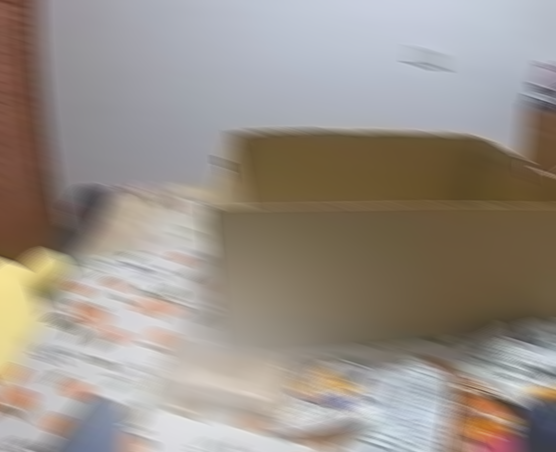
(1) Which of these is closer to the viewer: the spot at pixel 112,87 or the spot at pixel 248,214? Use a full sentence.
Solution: Comparing the spot at pixel 112,87 with the spot at pixel 248,214, the nearer to the camera is the spot at pixel 248,214.
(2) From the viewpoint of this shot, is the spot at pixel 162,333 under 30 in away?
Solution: Yes
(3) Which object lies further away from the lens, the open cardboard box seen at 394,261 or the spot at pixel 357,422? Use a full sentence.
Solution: Comparing the open cardboard box seen at 394,261 with the spot at pixel 357,422, the object at greater depth is the open cardboard box seen at 394,261.
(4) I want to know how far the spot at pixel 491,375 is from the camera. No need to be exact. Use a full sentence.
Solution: From the lens, the spot at pixel 491,375 is about 12 in away.
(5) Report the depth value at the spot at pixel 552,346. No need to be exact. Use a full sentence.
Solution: The spot at pixel 552,346 lies at roughly 13 in from the camera.
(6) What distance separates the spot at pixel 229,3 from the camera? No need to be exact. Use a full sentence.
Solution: Seen from the camera, the spot at pixel 229,3 lies at a depth of 77 in.
